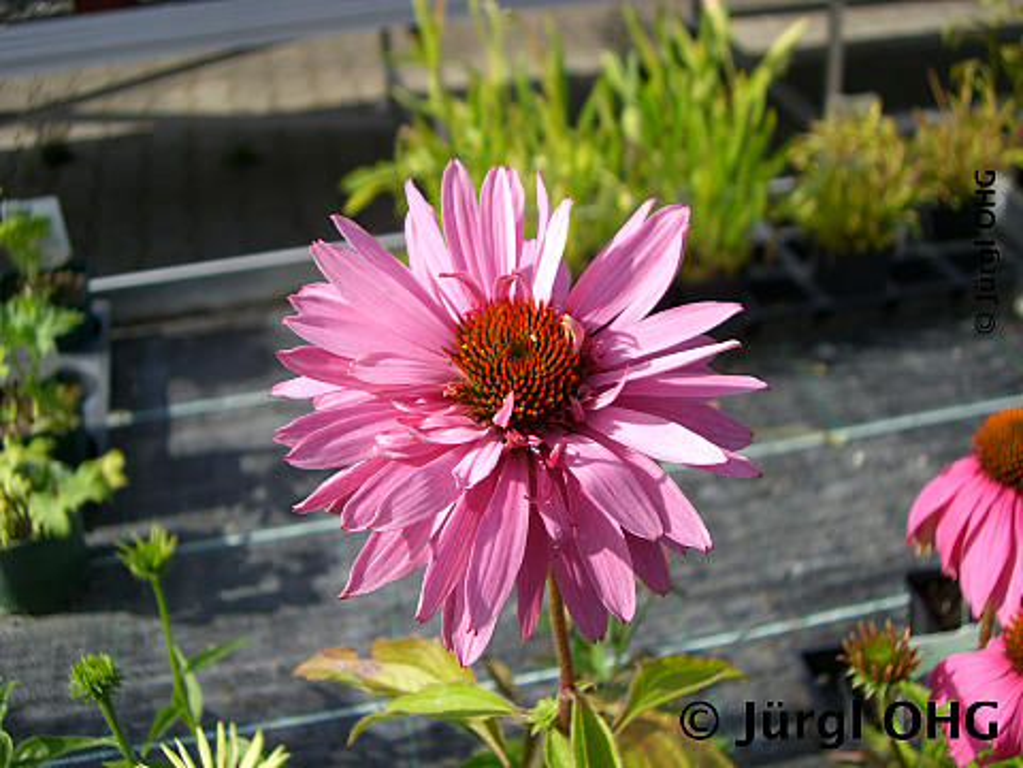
### Depth of the pink petal seen at <499, 545> from the viewer? [centimetres]
39.6cm

### Depth of the point at <301, 555> from the viewer? [centimetres]
70.2cm

### Depth of the flower stem seen at <561, 651> from the viewer? [centimetres]
44.4cm

### Depth of the echinacea flower head seen at <508, 406> from the viewer? [centimetres]
39.8cm

### Depth of the green leaf seen at <388, 666> from the viewer? [centimetres]
50.1cm

### Depth of the point at <616, 570> from the viewer? [centimetres]
39.9cm

